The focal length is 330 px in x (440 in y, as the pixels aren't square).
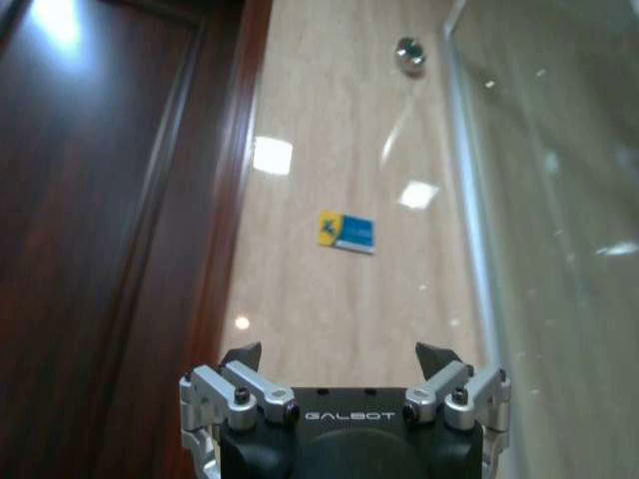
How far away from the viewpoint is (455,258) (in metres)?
0.722

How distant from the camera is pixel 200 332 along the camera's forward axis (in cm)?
53.3

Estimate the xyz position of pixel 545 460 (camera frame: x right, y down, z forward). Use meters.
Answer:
(0.354, 0.260, 0.511)

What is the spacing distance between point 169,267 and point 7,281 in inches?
10.86

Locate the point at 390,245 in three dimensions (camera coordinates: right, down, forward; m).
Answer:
(0.146, 0.004, 0.694)

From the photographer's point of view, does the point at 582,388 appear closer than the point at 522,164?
Yes

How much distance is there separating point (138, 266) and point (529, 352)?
0.755m

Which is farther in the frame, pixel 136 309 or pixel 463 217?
pixel 463 217

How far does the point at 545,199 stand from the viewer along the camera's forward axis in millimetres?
601

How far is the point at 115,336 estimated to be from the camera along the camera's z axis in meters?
0.603

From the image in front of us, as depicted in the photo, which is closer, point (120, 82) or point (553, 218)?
point (553, 218)

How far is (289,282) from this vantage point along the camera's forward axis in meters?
0.612

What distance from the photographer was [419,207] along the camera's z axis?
75.1 centimetres

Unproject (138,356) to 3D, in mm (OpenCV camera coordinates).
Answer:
(-343, 158, 599)

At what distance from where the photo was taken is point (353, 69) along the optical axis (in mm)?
867

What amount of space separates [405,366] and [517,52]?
1.967 feet

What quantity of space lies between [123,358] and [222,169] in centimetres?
32.4

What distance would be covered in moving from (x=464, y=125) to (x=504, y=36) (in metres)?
0.175

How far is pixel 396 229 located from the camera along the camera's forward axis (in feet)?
2.343

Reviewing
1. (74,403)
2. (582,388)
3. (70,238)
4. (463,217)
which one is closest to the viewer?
(582,388)

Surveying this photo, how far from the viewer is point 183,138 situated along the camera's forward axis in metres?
0.783

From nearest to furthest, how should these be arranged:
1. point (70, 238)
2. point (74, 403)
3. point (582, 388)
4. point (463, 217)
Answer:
point (582, 388) < point (74, 403) < point (70, 238) < point (463, 217)

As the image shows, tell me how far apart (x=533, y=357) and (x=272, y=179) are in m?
0.551
